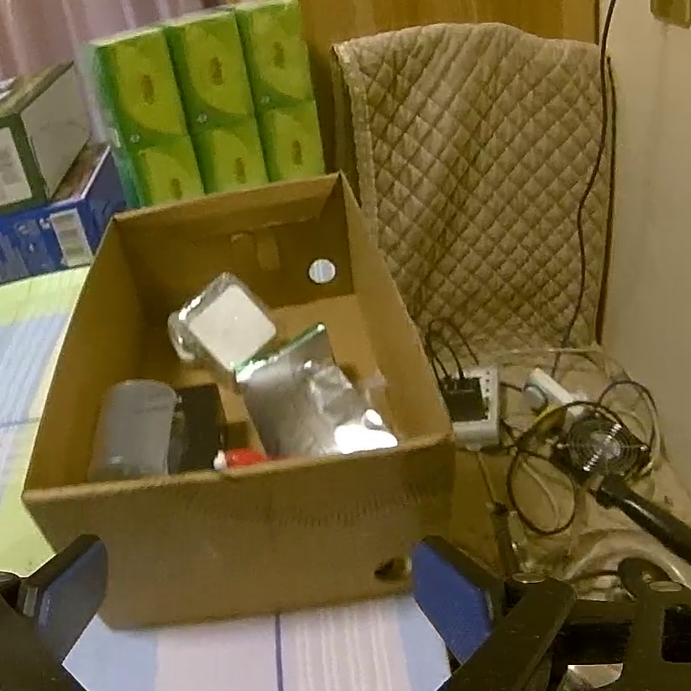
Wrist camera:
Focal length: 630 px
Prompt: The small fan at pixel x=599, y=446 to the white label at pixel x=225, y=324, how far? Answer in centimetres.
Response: Best guess: 57.1 cm.

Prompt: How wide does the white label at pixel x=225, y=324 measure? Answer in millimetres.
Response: Around 56 mm across.

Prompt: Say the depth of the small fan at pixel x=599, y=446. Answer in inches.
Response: Close to 30.6 in.

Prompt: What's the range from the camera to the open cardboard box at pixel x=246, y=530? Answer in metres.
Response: It's 0.314 m away.

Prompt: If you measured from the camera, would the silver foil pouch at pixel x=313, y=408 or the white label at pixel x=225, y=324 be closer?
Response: The nearer one is the silver foil pouch.

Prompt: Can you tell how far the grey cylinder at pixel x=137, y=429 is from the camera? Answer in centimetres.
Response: It's roughly 40.8 cm from the lens.

